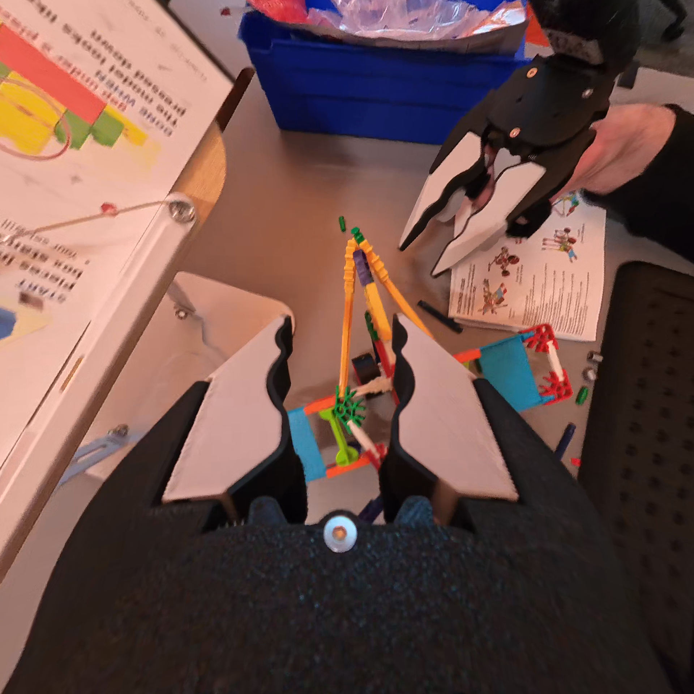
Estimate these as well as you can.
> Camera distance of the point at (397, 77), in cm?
29.0 centimetres
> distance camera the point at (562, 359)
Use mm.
302 millimetres
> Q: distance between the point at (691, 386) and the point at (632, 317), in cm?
7.9 centimetres
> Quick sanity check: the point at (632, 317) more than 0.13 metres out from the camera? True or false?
True
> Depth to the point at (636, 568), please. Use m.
0.243 metres
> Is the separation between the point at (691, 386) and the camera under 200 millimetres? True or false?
False
